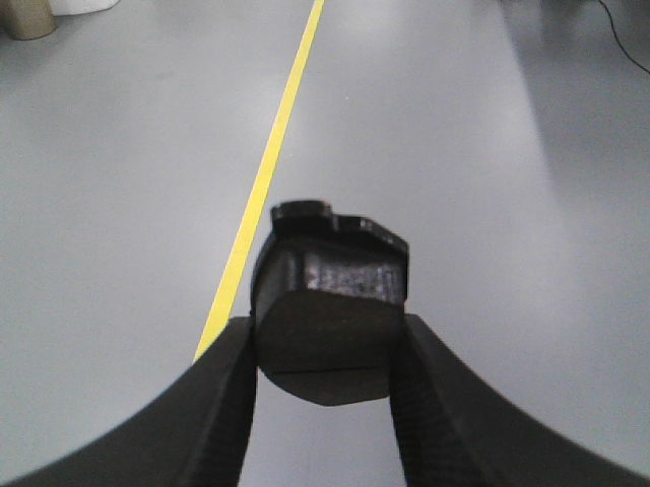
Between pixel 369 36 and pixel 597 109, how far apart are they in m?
1.126

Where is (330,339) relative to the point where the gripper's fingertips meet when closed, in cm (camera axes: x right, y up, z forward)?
(0.2, -0.2, 2.3)

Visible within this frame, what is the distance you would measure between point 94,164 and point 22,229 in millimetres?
354

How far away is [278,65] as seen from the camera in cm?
234.9

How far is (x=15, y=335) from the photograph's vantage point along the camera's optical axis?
1.325 metres

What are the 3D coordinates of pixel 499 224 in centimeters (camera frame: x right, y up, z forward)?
(54.7, 0.8, 156.8)

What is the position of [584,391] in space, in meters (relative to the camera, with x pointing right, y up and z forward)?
(0.604, -0.381, 1.171)

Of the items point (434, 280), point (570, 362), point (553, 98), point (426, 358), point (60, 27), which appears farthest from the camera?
point (60, 27)

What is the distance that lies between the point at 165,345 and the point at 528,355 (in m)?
0.912

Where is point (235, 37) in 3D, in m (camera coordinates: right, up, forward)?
(-0.454, 0.976, 2.573)

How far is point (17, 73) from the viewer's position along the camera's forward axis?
7.733ft

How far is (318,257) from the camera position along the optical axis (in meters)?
0.117

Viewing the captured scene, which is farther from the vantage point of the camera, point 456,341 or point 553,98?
point 553,98

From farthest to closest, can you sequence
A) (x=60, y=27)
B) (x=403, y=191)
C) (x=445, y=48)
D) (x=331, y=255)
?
1. (x=60, y=27)
2. (x=445, y=48)
3. (x=403, y=191)
4. (x=331, y=255)

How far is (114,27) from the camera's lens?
8.848 feet

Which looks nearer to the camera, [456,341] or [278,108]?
[456,341]

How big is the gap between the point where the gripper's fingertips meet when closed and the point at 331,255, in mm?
24

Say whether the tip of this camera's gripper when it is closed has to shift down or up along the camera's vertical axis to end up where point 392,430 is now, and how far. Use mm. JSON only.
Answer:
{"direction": "down", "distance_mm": 417}

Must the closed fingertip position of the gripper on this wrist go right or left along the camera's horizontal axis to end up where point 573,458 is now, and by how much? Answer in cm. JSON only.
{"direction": "right", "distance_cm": 3.1}

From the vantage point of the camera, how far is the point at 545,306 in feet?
4.406

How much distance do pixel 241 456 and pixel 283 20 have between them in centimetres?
285.0

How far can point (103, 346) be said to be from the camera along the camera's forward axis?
129.1 cm

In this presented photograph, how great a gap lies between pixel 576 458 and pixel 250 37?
8.951ft

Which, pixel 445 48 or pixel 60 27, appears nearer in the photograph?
pixel 445 48

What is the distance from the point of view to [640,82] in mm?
2152

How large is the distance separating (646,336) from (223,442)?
1470mm

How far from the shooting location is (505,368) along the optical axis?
1.218 meters
